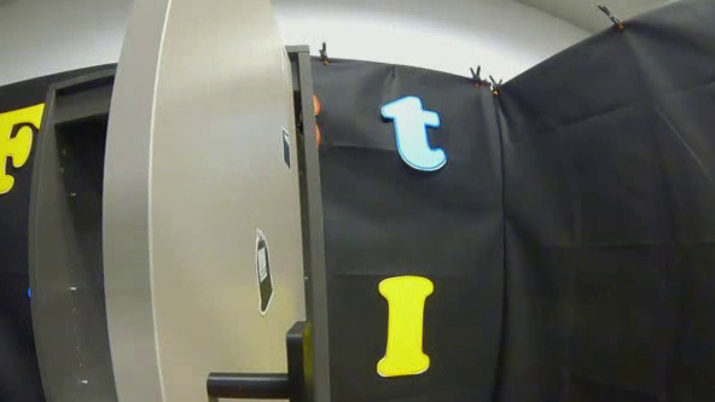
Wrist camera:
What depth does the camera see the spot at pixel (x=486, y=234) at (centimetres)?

Close to 110.3 cm.

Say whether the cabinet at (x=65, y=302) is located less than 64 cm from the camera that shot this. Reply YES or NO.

YES

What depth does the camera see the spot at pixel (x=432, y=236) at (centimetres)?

It's roughly 106.1 cm from the lens.

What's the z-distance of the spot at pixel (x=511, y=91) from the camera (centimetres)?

Around 117.8 cm.

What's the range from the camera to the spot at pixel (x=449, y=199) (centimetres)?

That's 110.0 cm.

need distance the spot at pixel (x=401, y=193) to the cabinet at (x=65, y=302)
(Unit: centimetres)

Best guess: 84.4 cm.

